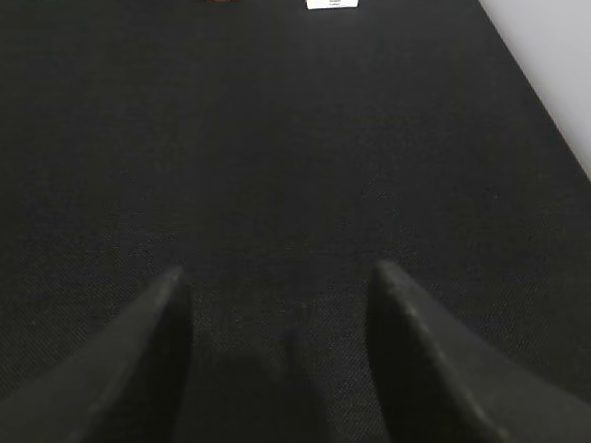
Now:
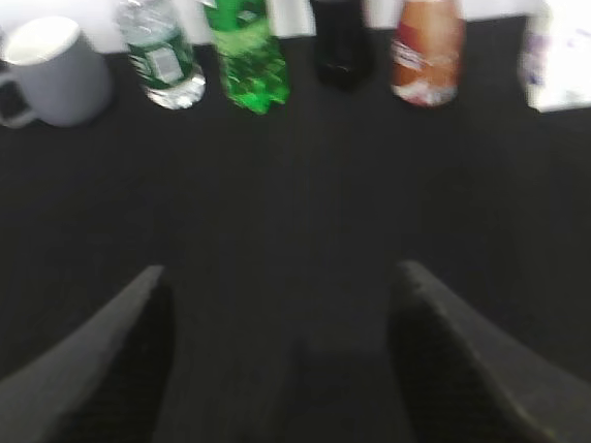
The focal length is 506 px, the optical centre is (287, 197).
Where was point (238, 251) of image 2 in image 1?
[21, 114]
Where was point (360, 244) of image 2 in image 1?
[149, 106]
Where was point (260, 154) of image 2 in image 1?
[50, 32]
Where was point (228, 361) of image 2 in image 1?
[8, 205]
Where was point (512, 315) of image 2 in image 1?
[278, 153]
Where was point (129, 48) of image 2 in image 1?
out of view
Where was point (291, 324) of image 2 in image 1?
[77, 171]
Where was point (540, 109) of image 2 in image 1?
[310, 6]
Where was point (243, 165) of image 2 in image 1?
[30, 41]
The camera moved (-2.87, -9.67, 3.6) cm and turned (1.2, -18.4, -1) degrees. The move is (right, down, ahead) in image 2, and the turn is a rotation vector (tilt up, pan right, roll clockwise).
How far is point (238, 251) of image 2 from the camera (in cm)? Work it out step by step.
Same point in image 1: (21, 114)
Lens distortion: small
Corrected for the turn = (21, 114) rotated by (-1.2, 18.4, 1) degrees = (206, 130)
Disparity in y = 130 - 251 = -121 px
Pixels from centre = 130 - 197 = -67 px
Depth = (focal length · move down - pixels from centre · move ahead) / disparity = (506 · (-9.67) - (-67) · 3.6) / (-121) = (-4893.02 - (-241.2)) / (-121) = -4651.82 / (-121) = 38.4 cm
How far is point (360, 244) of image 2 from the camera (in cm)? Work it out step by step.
Same point in image 1: (149, 106)
Lens distortion: small
Corrected for the turn = (149, 106) rotated by (-1.2, 18.4, 1) degrees = (316, 119)
Disparity in y = 119 - 244 = -125 px
Pixels from centre = 119 - 197 = -78 px
Depth = (focal length · move down - pixels from centre · move ahead) / disparity = (506 · (-9.67) - (-78) · 3.6) / (-125) = (-4893.02 - (-280.8)) / (-125) = -4612.22 / (-125) = 36.9 cm
